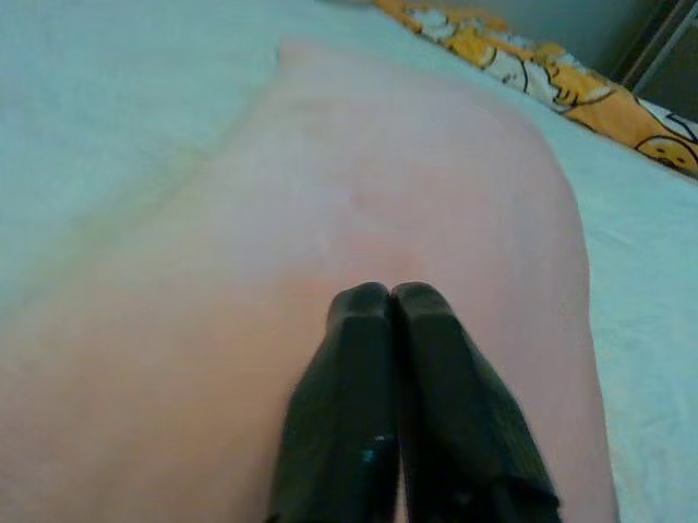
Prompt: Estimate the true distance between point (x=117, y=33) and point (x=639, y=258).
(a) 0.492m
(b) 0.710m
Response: b

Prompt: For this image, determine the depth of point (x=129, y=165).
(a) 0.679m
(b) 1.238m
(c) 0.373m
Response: c

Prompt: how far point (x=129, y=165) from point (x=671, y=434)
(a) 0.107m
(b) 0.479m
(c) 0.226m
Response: b

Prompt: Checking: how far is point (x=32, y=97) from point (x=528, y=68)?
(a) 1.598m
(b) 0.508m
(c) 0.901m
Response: c

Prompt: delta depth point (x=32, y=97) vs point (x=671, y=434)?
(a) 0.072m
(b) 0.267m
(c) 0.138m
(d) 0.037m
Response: a

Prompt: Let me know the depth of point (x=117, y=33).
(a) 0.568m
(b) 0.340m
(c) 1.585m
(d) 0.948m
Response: a

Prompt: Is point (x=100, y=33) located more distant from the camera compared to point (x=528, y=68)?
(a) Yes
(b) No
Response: b

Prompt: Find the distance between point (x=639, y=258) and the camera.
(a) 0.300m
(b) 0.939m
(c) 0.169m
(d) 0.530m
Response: d

